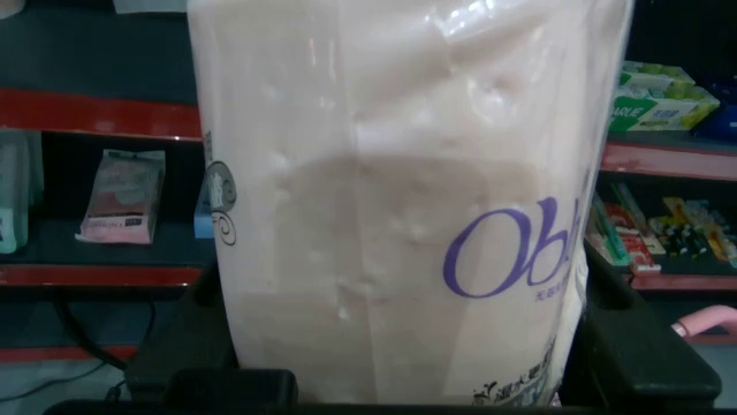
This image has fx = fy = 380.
Prompt: Is the spot at (x=80, y=351) more in the foreground than the spot at (x=91, y=50)? Return a boolean.
Response: False

Prompt: In this picture, how far from the camera is the spot at (x=711, y=125) (cm)?
Response: 52.0 cm

Prompt: The spot at (x=133, y=158) is how far from the camera (cm)?
Response: 79.4 cm

Prompt: Could you estimate how far the spot at (x=103, y=348) is from the camera (cm)?
Response: 96.3 cm

Prompt: The spot at (x=182, y=210): less than 40 cm from camera? Return a boolean.
Response: False

Prompt: The spot at (x=112, y=113) — depth (cm)?
Response: 38.7 cm

